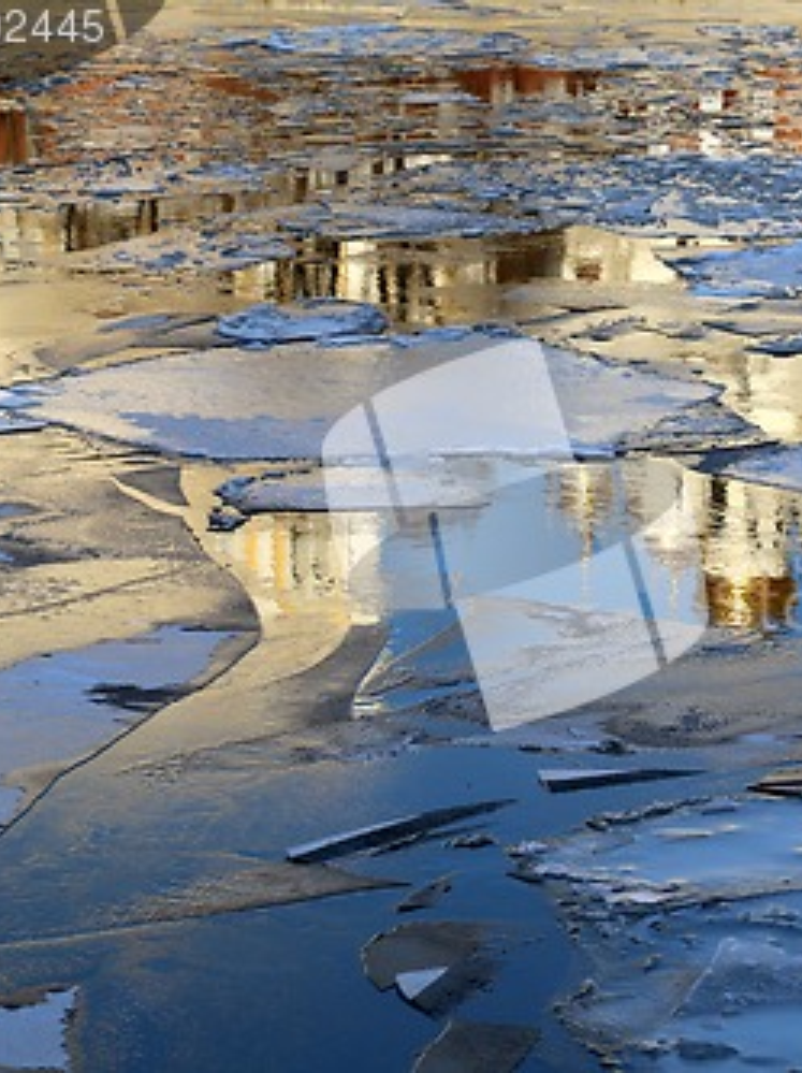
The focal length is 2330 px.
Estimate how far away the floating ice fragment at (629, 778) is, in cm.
525.0
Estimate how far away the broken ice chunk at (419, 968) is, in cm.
435.5
